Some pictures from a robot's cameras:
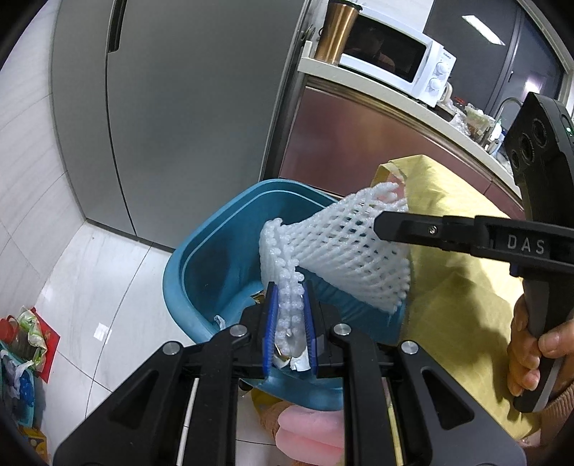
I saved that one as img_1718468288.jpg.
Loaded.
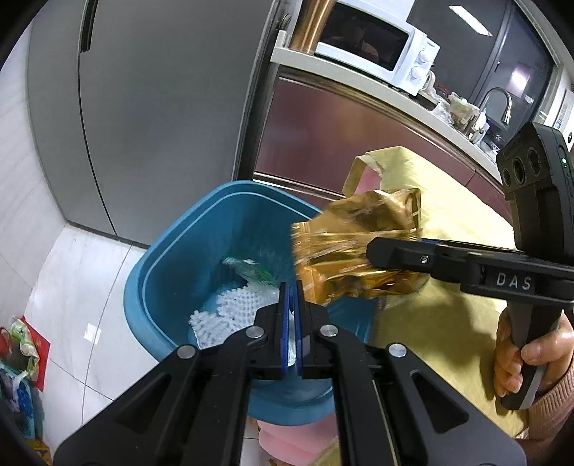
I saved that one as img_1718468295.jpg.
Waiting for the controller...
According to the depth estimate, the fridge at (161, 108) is 0.378 m from the camera.
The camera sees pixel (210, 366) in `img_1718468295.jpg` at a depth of 0.063 m.
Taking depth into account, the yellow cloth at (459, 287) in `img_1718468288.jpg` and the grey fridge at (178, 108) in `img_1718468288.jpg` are 0.593 m apart.
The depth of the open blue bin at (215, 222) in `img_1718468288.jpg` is 0.187 m.
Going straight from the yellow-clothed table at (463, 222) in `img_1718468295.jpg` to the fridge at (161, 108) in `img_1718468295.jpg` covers 0.603 m.
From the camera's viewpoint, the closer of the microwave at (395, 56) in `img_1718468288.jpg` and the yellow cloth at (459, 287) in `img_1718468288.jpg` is the yellow cloth.
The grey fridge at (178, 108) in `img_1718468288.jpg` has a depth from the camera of 0.414 m.
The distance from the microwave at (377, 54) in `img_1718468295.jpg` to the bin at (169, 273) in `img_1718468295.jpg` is 0.779 m.
